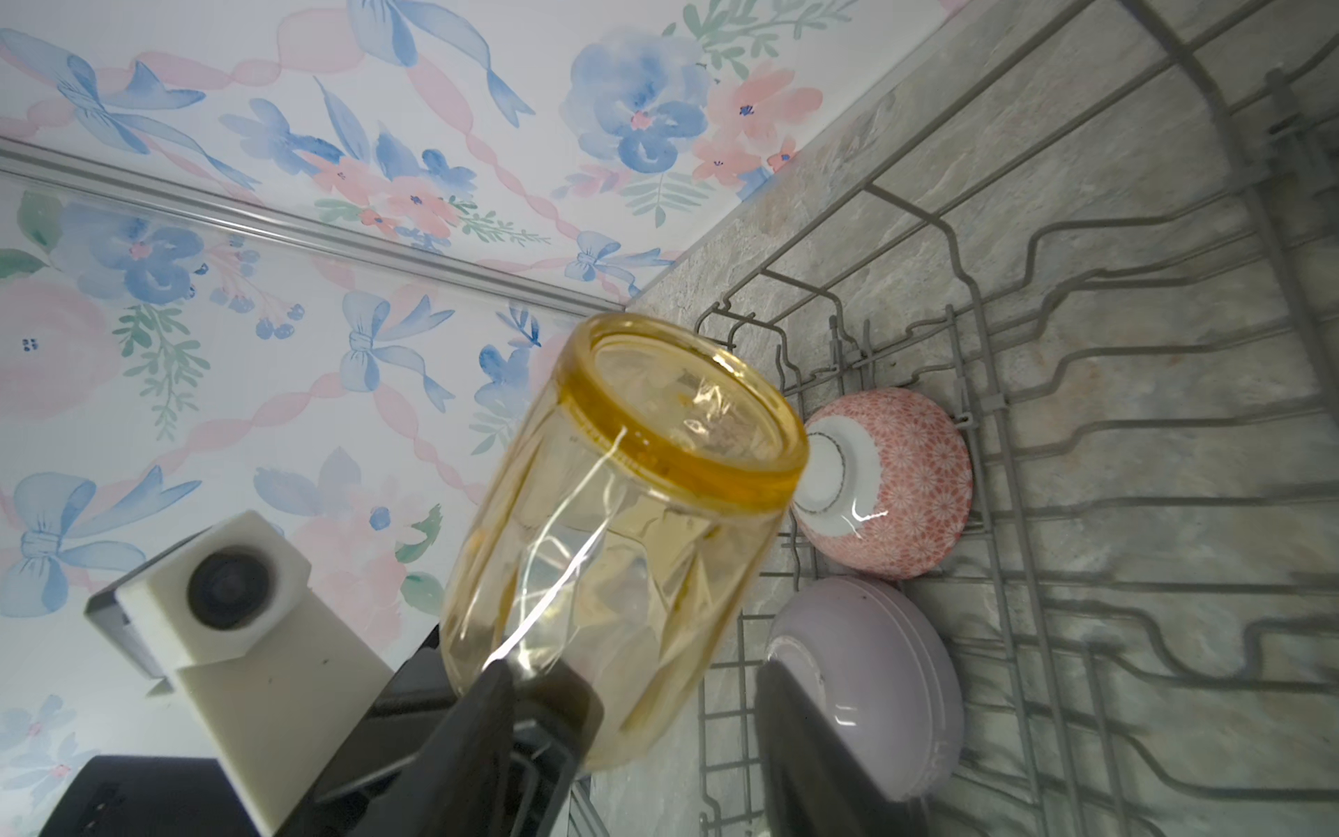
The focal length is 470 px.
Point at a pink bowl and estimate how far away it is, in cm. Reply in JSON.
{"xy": [884, 482], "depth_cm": 26.0}
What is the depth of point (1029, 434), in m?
0.245
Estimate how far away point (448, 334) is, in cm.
74.7
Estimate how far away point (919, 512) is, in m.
0.254
